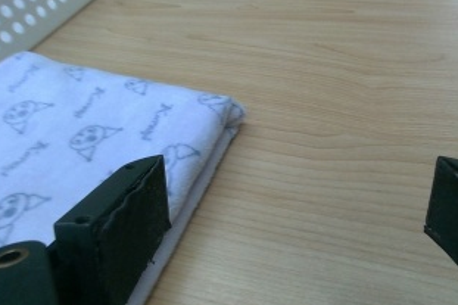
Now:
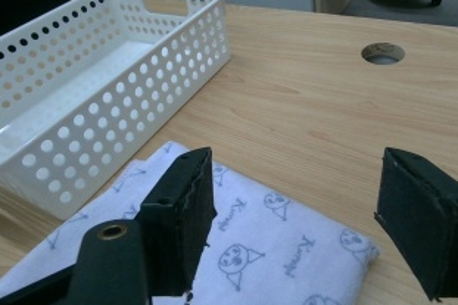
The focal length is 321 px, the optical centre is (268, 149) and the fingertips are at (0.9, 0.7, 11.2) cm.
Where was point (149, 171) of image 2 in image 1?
out of view
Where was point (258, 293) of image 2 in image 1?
[111, 159]
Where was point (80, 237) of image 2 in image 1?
out of view
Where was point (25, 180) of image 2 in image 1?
out of view
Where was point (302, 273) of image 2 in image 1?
[158, 134]
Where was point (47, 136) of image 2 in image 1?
out of view
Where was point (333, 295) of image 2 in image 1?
[184, 140]
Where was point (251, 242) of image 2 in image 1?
[108, 121]
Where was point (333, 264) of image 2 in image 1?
[188, 117]
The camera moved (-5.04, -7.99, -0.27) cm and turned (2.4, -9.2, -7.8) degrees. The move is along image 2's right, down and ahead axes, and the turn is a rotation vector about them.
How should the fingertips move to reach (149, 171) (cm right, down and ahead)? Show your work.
Match in image 1: out of view, so can't triangulate
Estimated depth ≈ 25.2 cm
Right of the camera = (x − centre x) × depth ÷ focal length = (149 − 268) × 25.2 ÷ 321 = -9.3 cm
Down from the camera = (y − centre y) × depth ÷ focal length = (171 − 149) × 25.2 ÷ 321 = 1.7 cm
Offset = (right, down, depth) − fingertips = (-9.3, 1.7, 25.2) − (0.9, 0.7, 11.2) = (-10.2, 1.0, 14.0) cm
Would closing now pinch that exact spot? no
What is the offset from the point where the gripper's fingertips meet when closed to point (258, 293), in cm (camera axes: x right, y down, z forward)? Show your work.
Match in image 1: (111, 159)
Lens distortion: small
Corrected for the turn = (111, 159) rotated by (-2.4, 9.2, 7.8) degrees = (170, 155)
Disparity in y = 155 − 293 = -138 px
Pixels from centre = 155 − 149 = 6 px
Depth = (focal length × move down − pixels from centre × move ahead) ÷ disparity = (321 × (-7.99) − 6 × (-0.27)) ÷ (-138) = (-2564.79 − (-1.62)) ÷ (-138) = -2563.17 ÷ (-138) = 18.6 cm
Right of the camera = (x − centre x) × depth ÷ focal length = (258 − 268) × 18.6 ÷ 321 = -0.6 cm
Down from the camera = (y − centre y) × depth ÷ focal length = (293 − 149) × 18.6 ÷ 321 = 8.3 cm
Offset = (right, down, depth) − fingertips = (-0.6, 8.3, 18.6) − (0.9, 0.7, 11.2) = (-1.5, 7.6, 7.4) cm
Would closing now pinch that exact spot? no
